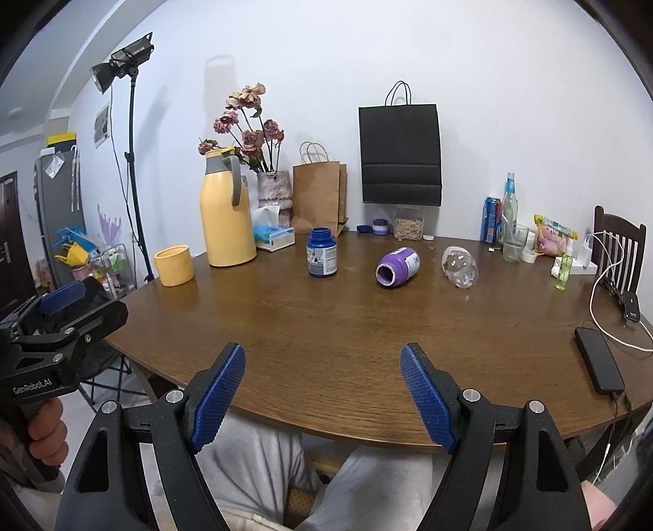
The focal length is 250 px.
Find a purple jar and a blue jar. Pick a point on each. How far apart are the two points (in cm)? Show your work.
Purple jar: pixel (398, 266), depth ~ 44.6 cm
Blue jar: pixel (320, 248), depth ~ 50.8 cm
Offset in the image plane ~ 14.7 cm
Depth offset = 50.8 - 44.6 = 6.2 cm
Distance = sqrt(offset in the image plane**2 + depth offset**2) = sqrt(14.7**2 + 6.2**2) = 16.0 cm
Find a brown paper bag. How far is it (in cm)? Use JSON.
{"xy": [318, 183], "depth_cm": 83.5}
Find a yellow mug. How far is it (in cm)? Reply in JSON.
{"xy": [173, 262], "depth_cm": 50.9}
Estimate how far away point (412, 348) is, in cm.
10.8
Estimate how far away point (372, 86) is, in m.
0.690
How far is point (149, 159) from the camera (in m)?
1.117
